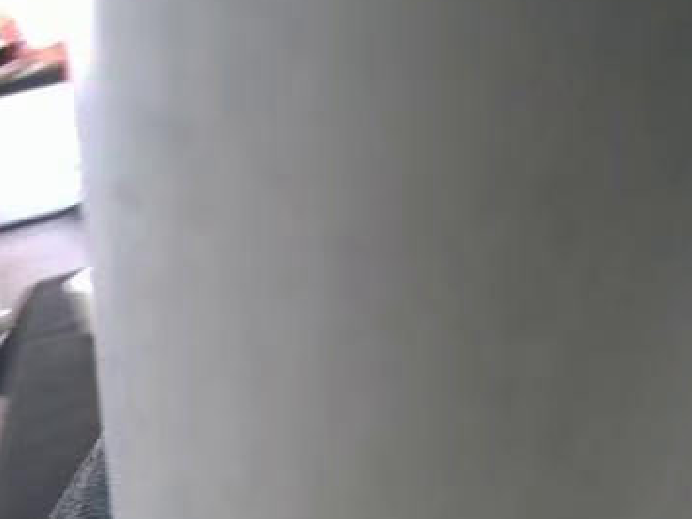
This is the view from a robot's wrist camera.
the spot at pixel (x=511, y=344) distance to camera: 4.8 centimeters
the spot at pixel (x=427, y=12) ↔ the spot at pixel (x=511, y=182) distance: 1.0 centimeters
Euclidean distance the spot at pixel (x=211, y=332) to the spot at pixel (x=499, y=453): 2.0 centimeters
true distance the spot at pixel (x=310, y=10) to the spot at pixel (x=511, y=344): 2.2 centimeters
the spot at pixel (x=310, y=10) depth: 4.4 centimeters
